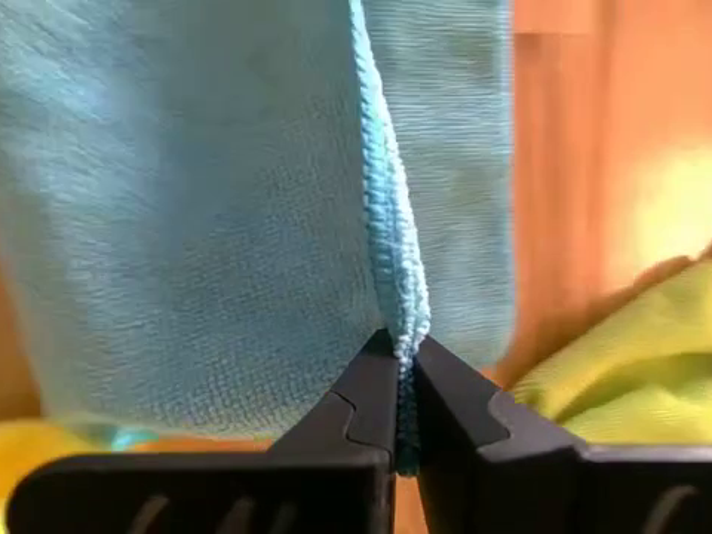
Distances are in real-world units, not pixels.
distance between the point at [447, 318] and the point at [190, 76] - 120 mm
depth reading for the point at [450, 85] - 167 mm
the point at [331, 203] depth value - 143 mm
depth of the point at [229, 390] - 146 mm
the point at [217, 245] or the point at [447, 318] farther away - the point at [447, 318]
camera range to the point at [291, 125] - 143 mm
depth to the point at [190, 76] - 142 mm
